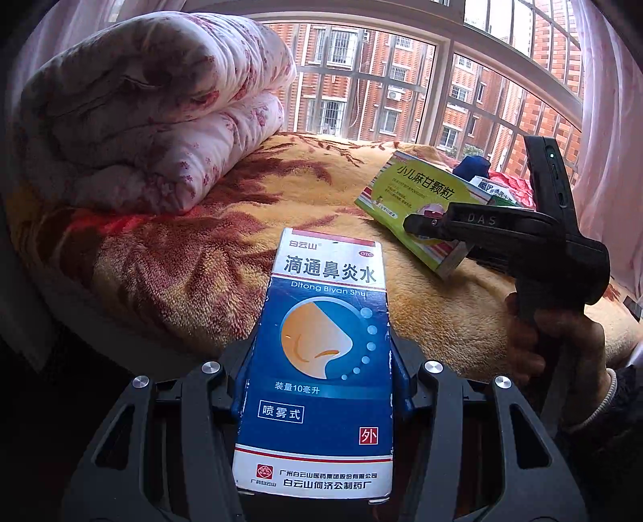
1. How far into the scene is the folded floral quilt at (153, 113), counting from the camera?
approximately 20.5 centimeters
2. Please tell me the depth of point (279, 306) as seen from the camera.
approximately 9.2 centimeters
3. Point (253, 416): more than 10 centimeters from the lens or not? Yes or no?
no
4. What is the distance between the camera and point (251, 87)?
approximately 32.0 centimeters
